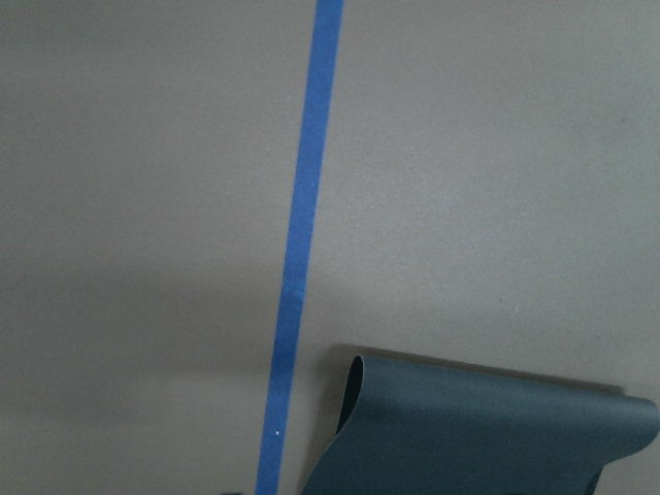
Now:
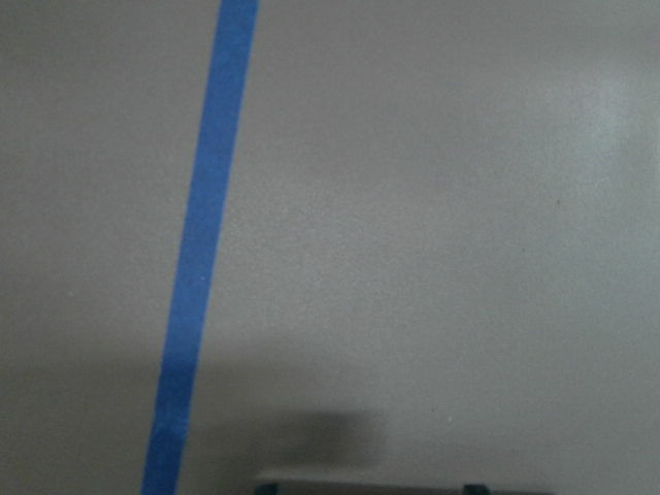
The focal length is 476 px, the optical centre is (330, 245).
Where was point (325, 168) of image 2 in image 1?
[402, 99]
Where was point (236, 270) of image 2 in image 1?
[336, 179]
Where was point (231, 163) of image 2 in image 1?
[330, 99]
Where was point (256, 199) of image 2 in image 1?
[349, 125]
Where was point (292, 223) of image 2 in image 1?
[377, 143]
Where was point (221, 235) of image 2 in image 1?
[325, 153]
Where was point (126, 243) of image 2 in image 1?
[261, 159]
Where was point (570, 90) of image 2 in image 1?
[635, 14]
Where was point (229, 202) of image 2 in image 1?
[330, 128]
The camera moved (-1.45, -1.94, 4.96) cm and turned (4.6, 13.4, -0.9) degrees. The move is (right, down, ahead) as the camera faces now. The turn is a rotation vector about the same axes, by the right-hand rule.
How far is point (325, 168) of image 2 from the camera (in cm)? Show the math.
Same point in image 1: (402, 99)
Lens distortion: small
Corrected for the turn = (402, 99) rotated by (-4.6, -13.4, 0.9) degrees = (292, 141)
Shift in x = 292 - 325 = -33 px
Pixels from centre = 292 - 330 = -38 px
Depth = (focal length * move right - pixels from centre * move ahead) / shift = (476 * (-1.45) - (-38) * 4.96) / (-33) = (-690.2 - (-188.48)) / (-33) = -501.72 / (-33) = 15.2 cm
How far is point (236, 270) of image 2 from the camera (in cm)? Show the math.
Same point in image 1: (336, 179)
Lens distortion: small
Corrected for the turn = (336, 179) rotated by (-4.6, -13.4, 0.9) degrees = (224, 216)
Shift in y = 216 - 270 = -54 px
Pixels from centre = 216 - 245 = -29 px
Depth = (focal length * move down - pixels from centre * move ahead) / shift = (476 * (-1.94) - (-29) * 4.96) / (-54) = (-923.44 - (-143.84)) / (-54) = -779.6 / (-54) = 14.4 cm
